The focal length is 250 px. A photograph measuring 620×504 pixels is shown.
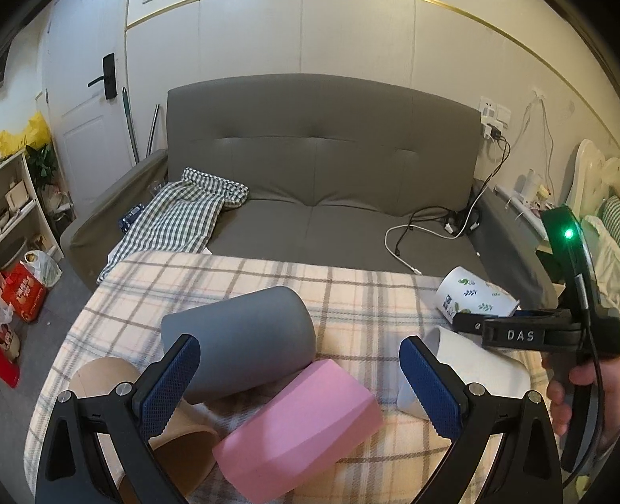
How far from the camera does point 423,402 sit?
0.250 feet

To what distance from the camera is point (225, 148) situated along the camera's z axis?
0.766 metres

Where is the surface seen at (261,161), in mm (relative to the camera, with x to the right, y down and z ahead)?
(-160, -310, 780)

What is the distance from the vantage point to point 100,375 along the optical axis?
94 mm

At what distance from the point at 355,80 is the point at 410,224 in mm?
504

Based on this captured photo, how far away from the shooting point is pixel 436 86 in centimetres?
64.9

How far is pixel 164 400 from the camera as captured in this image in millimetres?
63

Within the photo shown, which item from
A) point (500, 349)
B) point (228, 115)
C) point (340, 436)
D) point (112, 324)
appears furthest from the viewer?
point (228, 115)

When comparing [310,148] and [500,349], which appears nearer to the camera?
[500,349]

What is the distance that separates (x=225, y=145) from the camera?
0.761 meters

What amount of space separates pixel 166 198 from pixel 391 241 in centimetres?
70.1

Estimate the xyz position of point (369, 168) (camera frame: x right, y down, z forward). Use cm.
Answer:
(19.7, -27.5, 75.3)

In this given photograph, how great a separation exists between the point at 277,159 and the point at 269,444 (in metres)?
0.795

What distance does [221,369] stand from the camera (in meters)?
0.131

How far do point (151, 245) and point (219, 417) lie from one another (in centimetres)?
58.5

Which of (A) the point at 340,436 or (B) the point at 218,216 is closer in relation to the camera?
(A) the point at 340,436

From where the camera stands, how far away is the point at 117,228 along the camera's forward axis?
2.039 ft

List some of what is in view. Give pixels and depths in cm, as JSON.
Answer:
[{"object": "plain white cup", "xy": [471, 365], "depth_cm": 12.7}, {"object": "grey cup", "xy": [244, 346], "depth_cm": 14.0}, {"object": "desk", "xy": [347, 282], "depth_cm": 27.4}, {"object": "brown paper cup", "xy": [109, 377], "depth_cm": 9.7}]
